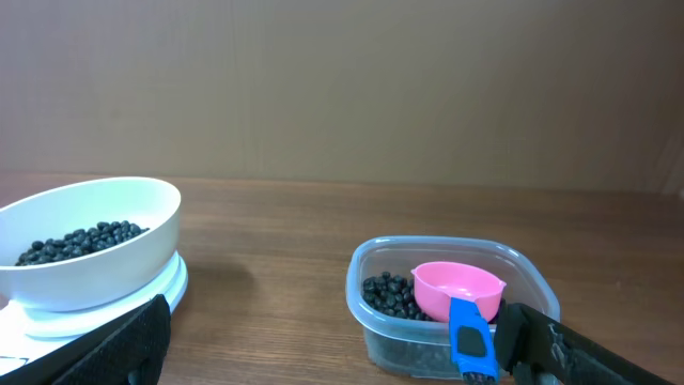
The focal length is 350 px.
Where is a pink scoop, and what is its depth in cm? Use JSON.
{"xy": [447, 279], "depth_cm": 31.9}
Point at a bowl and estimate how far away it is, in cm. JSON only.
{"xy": [75, 283], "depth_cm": 26.4}
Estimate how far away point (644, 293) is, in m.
0.372
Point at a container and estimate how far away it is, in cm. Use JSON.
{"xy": [407, 342], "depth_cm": 25.2}
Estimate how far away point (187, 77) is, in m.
0.580
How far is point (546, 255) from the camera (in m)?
0.434
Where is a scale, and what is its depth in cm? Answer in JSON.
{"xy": [36, 330], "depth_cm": 28.1}
